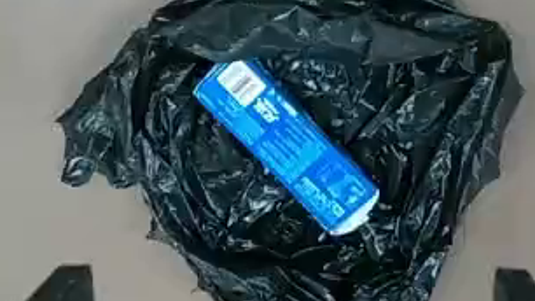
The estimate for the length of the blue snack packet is 7.4 inches.
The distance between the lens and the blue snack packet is 22.7 inches.
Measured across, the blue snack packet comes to 2.2 inches.
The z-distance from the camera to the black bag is 24.4 inches.
